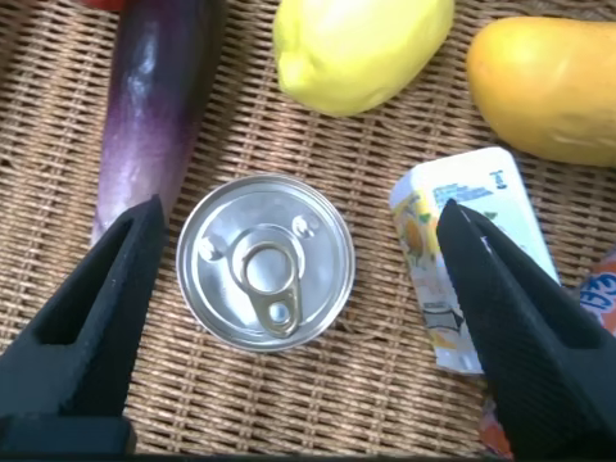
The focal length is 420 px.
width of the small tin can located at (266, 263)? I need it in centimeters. 6.4 centimeters
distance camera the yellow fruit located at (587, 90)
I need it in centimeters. 16.0 centimeters
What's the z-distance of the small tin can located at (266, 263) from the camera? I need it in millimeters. 151 millimeters
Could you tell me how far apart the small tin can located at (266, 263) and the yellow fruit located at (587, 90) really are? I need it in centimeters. 14.2 centimeters
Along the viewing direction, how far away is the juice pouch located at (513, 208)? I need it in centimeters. 15.2 centimeters
